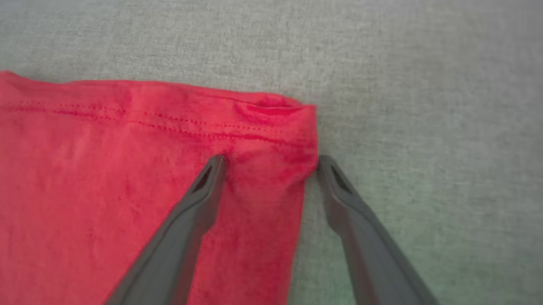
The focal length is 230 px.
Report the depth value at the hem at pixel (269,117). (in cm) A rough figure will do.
10 cm

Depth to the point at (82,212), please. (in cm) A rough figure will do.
10 cm

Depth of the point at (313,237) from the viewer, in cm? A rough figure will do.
10 cm

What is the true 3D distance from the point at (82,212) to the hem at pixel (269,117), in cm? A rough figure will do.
9 cm

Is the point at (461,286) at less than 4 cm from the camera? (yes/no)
no

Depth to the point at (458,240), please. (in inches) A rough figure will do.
4 in

